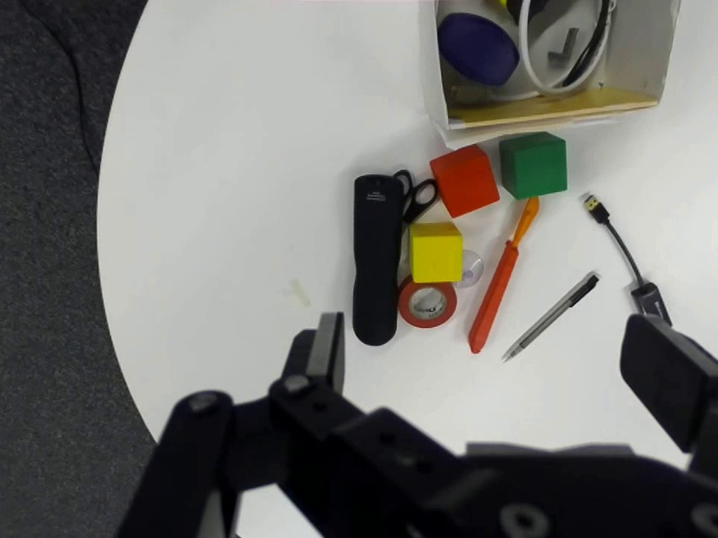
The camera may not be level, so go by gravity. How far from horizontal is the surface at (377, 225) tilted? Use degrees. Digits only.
8
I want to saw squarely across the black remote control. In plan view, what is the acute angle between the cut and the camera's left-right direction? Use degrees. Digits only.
4
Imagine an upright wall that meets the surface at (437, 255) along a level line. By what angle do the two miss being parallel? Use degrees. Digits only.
86
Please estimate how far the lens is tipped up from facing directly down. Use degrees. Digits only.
24
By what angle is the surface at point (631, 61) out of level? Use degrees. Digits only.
87
